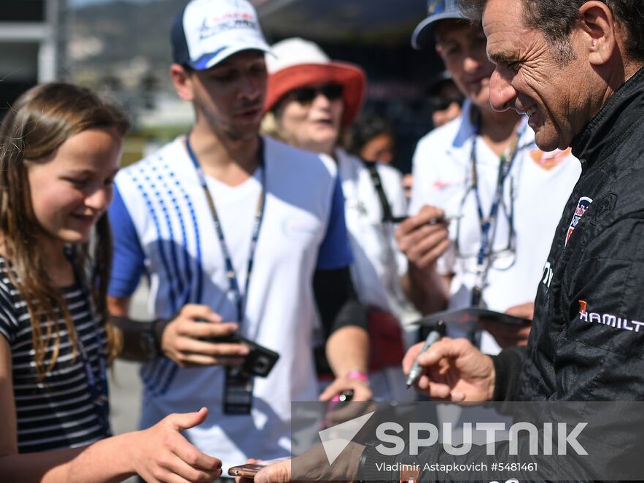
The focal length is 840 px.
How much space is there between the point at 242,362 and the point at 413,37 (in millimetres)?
1306

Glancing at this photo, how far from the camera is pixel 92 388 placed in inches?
90.5

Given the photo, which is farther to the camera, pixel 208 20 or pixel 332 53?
pixel 332 53

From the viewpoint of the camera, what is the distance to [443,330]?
7.29 ft

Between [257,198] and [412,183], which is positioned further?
[412,183]

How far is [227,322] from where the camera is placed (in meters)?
2.68

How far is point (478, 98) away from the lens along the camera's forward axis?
109 inches

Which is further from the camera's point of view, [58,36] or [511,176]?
[58,36]

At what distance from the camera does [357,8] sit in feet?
47.0

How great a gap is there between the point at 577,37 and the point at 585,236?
0.37 meters

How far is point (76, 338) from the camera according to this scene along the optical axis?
2240mm

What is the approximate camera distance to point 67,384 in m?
2.21

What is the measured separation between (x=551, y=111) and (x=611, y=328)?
0.46 metres

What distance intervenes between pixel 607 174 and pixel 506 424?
0.62m

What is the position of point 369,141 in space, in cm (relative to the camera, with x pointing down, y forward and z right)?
(-65, 541, 30)

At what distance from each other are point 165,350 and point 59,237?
1.59 ft

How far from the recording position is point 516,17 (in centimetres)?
162

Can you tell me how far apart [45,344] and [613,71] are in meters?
1.50

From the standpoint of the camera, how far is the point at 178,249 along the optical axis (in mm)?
2714

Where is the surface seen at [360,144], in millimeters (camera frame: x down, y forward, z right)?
(-627, 5405, 246)

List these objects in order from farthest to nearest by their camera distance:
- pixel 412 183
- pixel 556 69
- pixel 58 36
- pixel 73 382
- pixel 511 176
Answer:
pixel 58 36, pixel 412 183, pixel 511 176, pixel 73 382, pixel 556 69

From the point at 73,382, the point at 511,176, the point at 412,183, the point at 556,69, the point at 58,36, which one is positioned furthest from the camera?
the point at 58,36

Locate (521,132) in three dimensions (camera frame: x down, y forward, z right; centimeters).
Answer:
(-35, 270, 63)
